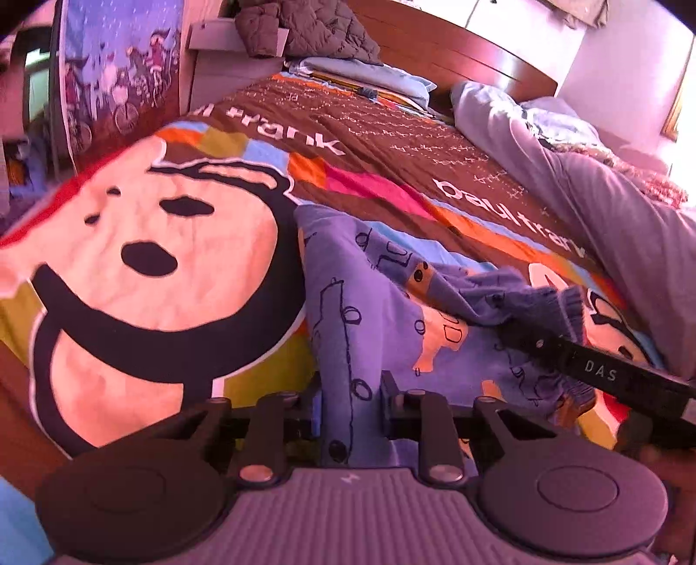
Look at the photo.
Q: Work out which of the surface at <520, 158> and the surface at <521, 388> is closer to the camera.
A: The surface at <521, 388> is in front.
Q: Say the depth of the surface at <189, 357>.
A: Its depth is about 150 mm.
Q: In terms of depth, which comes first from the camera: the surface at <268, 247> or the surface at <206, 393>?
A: Pretty sure it's the surface at <206, 393>.
